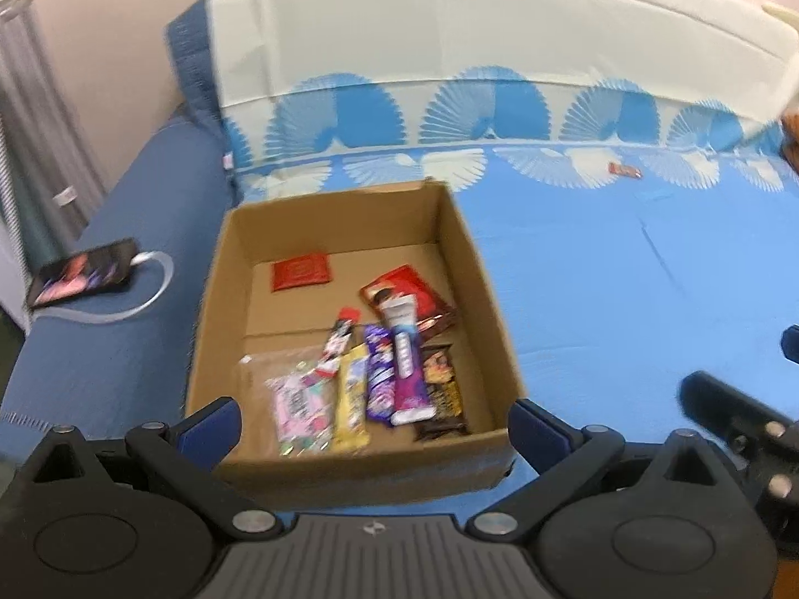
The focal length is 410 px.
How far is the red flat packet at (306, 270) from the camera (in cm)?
58.0
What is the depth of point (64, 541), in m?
0.042
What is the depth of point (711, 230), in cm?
57.0
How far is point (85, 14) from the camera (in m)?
0.609
